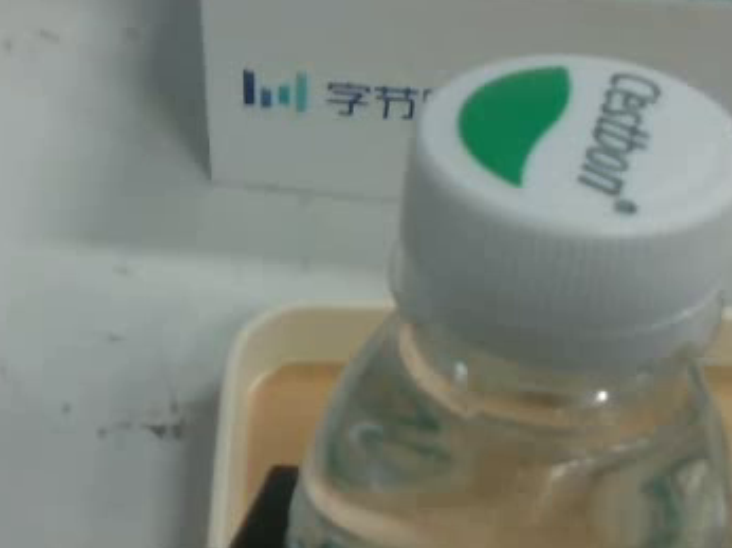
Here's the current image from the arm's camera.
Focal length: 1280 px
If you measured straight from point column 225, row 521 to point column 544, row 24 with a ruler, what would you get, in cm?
14.5 centimeters
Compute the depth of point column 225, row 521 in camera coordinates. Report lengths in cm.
29.7 centimeters
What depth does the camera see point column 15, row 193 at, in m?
0.374 meters
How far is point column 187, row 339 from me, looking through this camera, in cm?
34.5 centimeters
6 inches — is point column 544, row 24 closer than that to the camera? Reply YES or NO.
NO
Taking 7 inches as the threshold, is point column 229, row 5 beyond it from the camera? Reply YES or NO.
YES
